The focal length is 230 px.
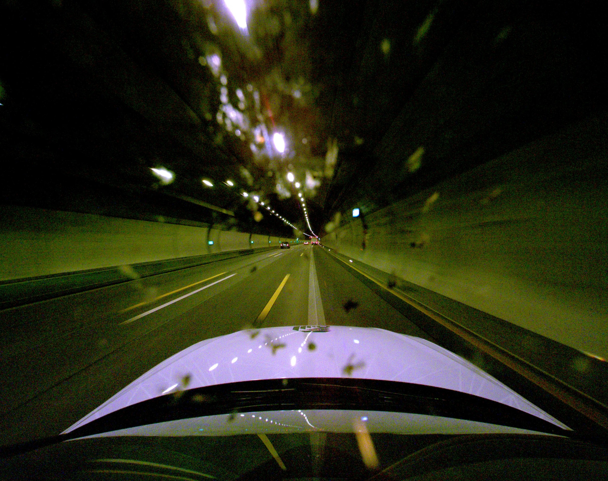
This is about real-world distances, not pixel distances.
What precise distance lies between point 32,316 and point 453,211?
9.89 meters

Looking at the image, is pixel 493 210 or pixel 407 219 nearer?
pixel 493 210

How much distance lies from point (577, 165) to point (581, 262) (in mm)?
1314

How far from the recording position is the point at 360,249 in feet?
53.3

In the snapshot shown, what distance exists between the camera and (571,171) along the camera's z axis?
3.18 m

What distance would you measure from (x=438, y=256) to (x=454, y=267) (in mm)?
813

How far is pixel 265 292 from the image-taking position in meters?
6.87

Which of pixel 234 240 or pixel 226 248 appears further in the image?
pixel 234 240

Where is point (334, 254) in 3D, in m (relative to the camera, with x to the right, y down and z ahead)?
(2.87, 1.61, 24.71)

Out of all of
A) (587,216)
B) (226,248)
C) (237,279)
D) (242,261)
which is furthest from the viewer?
(226,248)

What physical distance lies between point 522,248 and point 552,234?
1.68ft

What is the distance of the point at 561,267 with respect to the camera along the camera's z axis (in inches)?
131

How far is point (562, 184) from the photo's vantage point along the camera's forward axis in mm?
3325

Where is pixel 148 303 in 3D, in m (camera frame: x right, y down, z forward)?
(-4.03, 1.60, 5.75)

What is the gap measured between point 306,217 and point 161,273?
157 ft

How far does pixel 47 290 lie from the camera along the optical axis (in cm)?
617

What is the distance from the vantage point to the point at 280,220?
201ft

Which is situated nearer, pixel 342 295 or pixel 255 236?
pixel 342 295

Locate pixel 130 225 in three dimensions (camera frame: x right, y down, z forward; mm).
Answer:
(-11825, -884, 15162)

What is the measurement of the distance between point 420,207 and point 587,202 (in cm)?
453

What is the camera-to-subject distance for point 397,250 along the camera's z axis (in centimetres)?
945

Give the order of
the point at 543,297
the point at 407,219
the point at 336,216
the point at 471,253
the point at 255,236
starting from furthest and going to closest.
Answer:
the point at 255,236
the point at 336,216
the point at 407,219
the point at 471,253
the point at 543,297

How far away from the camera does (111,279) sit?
8181 millimetres
